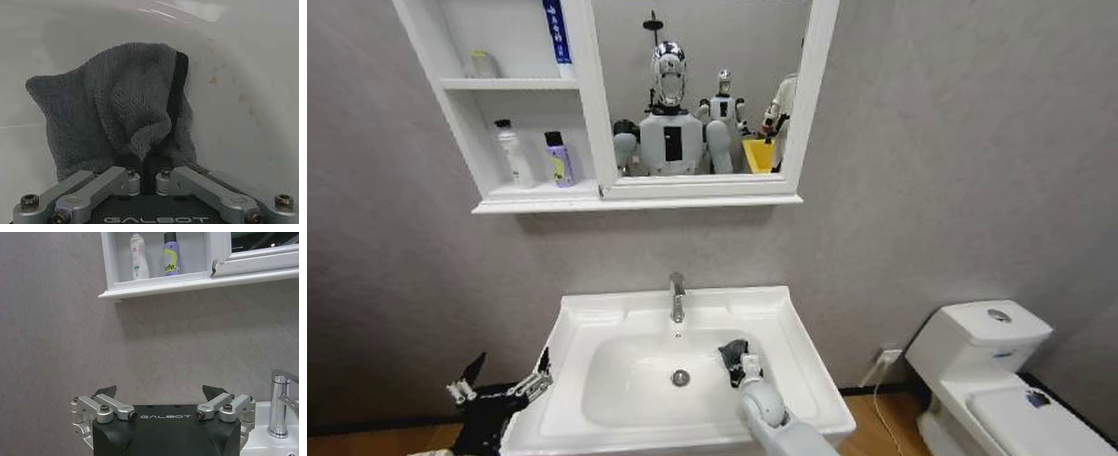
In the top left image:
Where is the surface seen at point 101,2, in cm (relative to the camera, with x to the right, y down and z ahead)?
(-3.2, -7.3, 24.5)

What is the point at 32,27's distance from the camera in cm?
25.0

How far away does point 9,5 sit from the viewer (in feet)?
0.788

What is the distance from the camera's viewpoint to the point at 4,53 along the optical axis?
25.7cm

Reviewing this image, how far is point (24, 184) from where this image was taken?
0.859 feet

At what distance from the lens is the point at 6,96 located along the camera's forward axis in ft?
0.885

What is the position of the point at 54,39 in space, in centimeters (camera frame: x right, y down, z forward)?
(-6.5, -4.9, 24.8)

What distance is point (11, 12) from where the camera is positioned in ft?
0.798

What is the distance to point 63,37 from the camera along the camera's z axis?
247mm

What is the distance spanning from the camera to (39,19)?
0.808 ft

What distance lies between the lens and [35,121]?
279mm
